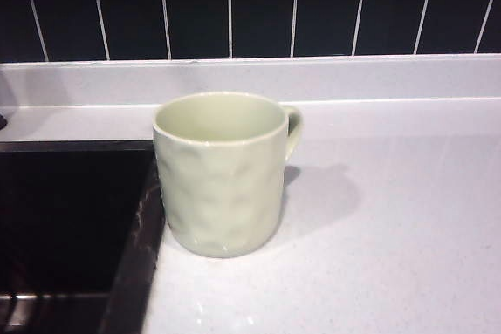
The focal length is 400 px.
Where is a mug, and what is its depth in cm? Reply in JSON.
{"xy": [224, 144], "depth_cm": 23.4}
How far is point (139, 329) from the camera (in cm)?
22.8
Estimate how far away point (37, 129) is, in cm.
46.5
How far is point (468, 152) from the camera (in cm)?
40.3
